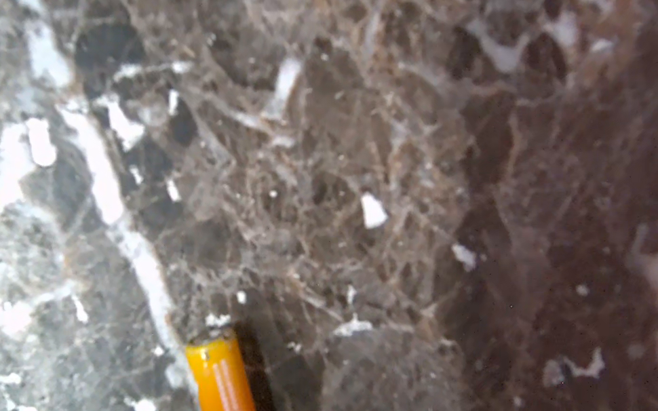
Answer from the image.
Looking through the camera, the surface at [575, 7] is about 4.0 inches away.
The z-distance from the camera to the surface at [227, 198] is 3.5 inches.
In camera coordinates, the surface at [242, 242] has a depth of 3.5 inches.
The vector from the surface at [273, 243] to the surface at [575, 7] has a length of 2.8 inches.
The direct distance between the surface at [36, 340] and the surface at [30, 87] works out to 1.9 inches.
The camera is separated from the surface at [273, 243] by 3.6 inches.
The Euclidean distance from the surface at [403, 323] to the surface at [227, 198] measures 1.7 inches.
